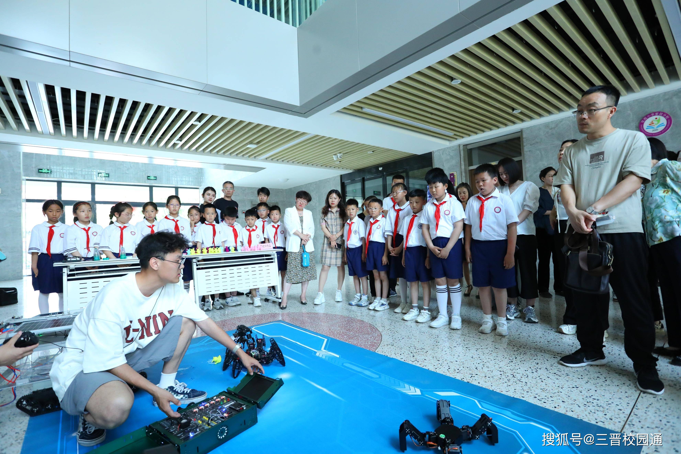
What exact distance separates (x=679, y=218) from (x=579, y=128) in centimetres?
84

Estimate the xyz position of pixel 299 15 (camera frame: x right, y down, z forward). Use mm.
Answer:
(-600, -3112, 4730)

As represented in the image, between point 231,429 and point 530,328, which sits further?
point 530,328

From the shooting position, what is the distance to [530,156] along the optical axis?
551 centimetres

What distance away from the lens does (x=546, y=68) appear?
3734 mm

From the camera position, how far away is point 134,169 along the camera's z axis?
1095cm

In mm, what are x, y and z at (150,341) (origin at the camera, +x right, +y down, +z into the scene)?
(-1012, 609, 1713)

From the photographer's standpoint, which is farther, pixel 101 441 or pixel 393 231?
pixel 393 231

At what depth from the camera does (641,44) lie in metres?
3.58

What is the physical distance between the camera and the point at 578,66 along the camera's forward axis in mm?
3709

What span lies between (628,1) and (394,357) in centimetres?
358

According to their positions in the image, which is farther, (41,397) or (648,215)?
(648,215)

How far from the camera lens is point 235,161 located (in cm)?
767

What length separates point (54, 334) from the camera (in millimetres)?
2467

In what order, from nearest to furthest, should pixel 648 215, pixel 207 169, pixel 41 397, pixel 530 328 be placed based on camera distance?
1. pixel 41 397
2. pixel 648 215
3. pixel 530 328
4. pixel 207 169

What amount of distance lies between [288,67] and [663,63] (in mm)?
4659

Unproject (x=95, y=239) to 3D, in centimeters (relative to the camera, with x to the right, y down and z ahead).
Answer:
(-315, 16, 413)

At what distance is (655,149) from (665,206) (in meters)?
0.44

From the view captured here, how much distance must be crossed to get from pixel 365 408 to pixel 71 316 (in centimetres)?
247

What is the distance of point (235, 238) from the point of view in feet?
15.9

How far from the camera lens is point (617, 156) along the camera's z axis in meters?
1.77

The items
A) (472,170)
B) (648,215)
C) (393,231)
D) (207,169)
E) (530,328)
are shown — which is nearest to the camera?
(648,215)

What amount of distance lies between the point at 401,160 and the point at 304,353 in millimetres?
6631
